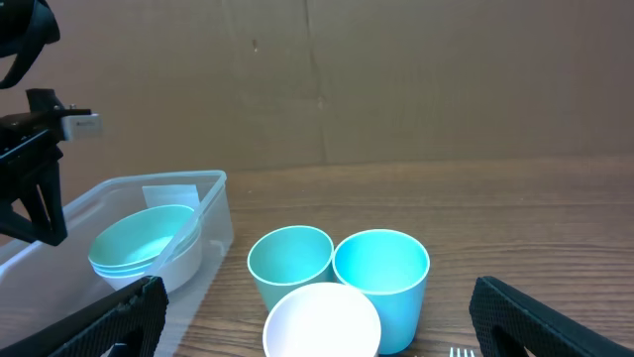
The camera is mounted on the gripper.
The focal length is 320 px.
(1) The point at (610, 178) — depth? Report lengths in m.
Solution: 0.469 meters
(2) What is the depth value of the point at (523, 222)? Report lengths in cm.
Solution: 40.7 centimeters
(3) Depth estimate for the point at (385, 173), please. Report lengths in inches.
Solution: 22.9 inches
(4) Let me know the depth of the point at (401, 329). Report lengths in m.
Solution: 0.254 meters
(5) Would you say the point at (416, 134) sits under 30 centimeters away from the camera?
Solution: nope
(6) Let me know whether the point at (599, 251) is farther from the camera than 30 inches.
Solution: nope
